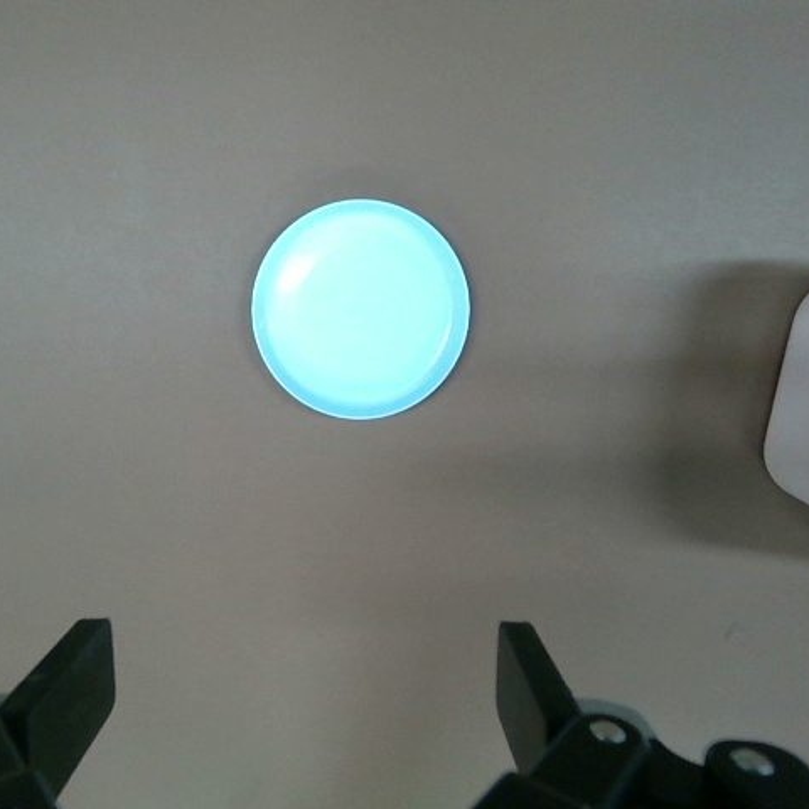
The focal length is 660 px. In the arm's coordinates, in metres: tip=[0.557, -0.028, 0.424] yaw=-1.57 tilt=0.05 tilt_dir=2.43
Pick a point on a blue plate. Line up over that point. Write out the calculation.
Blue plate: at (361, 310)
Where the gripper would land: (351, 419)
Offset right in the image ≈ 0.011 m
Offset up in the image ≈ 0.097 m
Image right, in the arm's axes = (cos(yaw), sin(yaw)) = (cos(-1.57), sin(-1.57)) = (0.001, -1.000)
Image up, in the arm's axes = (-sin(yaw), cos(yaw)) = (1.000, 0.001)
Move = offset right · image right + offset up · image up = 0.011 · (0.001, -1.000) + 0.097 · (1.000, 0.001) = (0.097, -0.011) m
Goal = tip + move = (0.557, -0.028) + (0.097, -0.011) = (0.654, -0.039) m
Length of the move = √(0.097² + (-0.011)²) = 0.098 m
Lined up already (within 0.02 m)? 0.098 ≥ 0.02, so no
